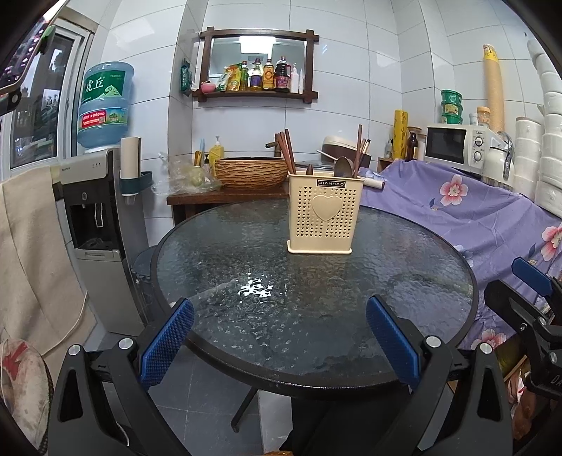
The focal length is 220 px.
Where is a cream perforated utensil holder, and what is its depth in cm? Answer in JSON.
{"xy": [325, 212], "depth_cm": 39.5}
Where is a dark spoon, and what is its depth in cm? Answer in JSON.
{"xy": [342, 167], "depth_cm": 40.8}
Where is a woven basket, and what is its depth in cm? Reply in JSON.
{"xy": [251, 172], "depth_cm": 91.6}
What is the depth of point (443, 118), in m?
0.84
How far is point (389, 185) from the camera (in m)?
0.92
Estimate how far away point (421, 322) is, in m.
0.24
